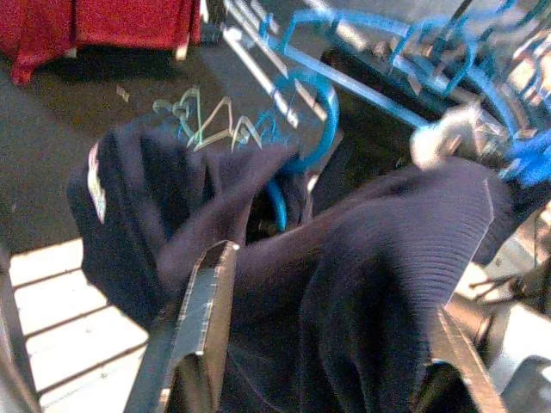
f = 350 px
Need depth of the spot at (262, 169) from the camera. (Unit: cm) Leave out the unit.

16.6

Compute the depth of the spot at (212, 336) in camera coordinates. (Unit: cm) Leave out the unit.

7.2

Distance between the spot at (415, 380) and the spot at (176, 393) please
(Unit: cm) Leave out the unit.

4.6

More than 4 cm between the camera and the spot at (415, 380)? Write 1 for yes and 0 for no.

1

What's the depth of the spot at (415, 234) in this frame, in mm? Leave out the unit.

77

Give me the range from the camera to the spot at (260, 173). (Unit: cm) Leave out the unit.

16.4

